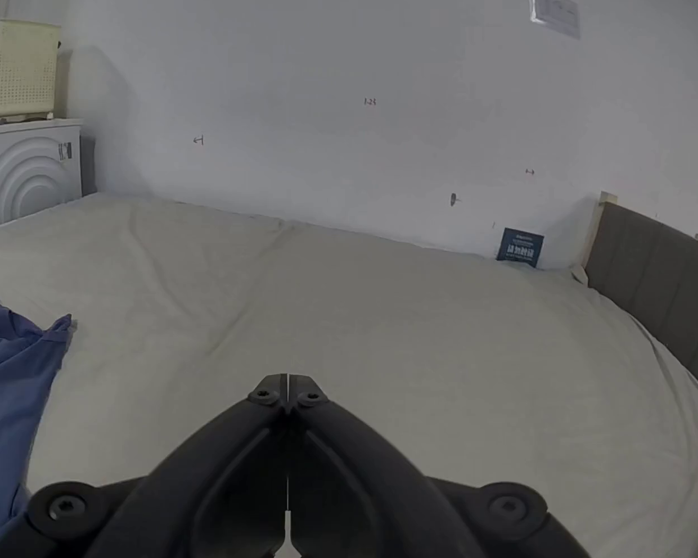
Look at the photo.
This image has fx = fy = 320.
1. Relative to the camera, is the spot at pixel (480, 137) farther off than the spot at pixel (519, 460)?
yes
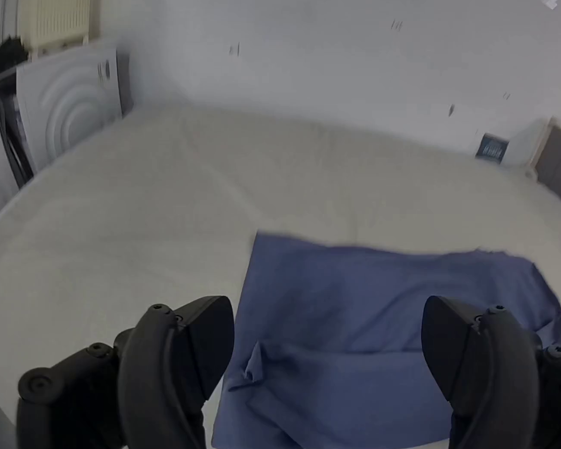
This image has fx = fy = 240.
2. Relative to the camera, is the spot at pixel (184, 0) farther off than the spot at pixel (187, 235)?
yes
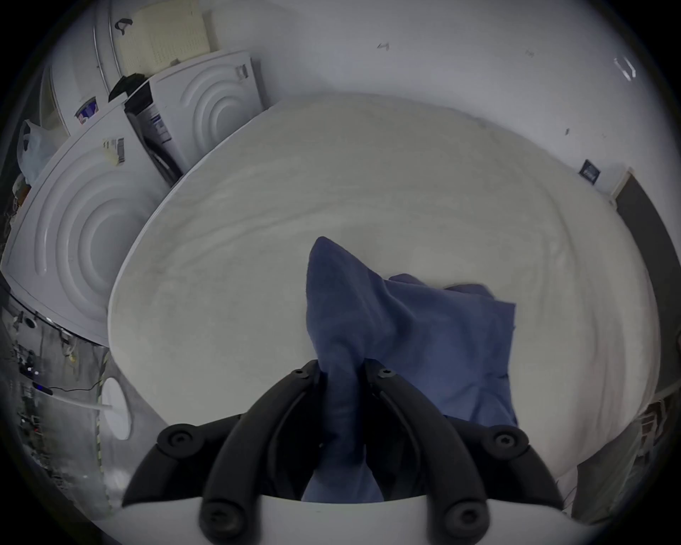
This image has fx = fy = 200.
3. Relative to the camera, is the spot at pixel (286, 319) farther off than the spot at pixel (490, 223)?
no
